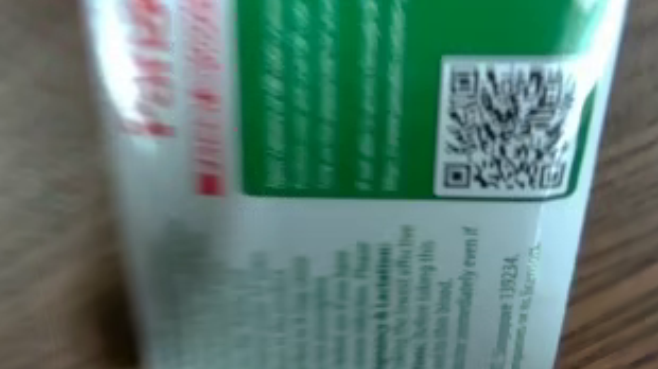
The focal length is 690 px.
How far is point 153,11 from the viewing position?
63 millimetres

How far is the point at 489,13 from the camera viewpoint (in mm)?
62

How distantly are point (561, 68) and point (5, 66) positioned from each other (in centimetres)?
7.0

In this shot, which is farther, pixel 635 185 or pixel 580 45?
pixel 635 185

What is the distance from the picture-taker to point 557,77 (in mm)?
65

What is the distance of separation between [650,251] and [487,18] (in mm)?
60

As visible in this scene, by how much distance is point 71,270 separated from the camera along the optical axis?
10.4 centimetres

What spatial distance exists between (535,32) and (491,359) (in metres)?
0.037

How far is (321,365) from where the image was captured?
3.12 inches

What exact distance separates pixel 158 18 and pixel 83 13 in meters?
0.031

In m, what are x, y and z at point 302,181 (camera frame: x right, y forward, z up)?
(-0.003, 0.069, 0.000)

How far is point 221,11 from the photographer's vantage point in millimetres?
62

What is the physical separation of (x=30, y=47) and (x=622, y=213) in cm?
8.6

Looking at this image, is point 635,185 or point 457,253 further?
point 635,185

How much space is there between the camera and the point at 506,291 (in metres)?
0.074

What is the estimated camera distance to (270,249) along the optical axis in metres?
0.073

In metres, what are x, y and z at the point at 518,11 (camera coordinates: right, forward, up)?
(0.017, 0.062, 0.015)

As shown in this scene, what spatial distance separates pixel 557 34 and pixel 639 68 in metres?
0.037

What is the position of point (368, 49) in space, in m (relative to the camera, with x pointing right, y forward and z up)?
(0.004, 0.063, 0.012)

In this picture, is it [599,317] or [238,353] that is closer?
[238,353]

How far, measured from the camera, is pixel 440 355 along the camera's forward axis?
78mm
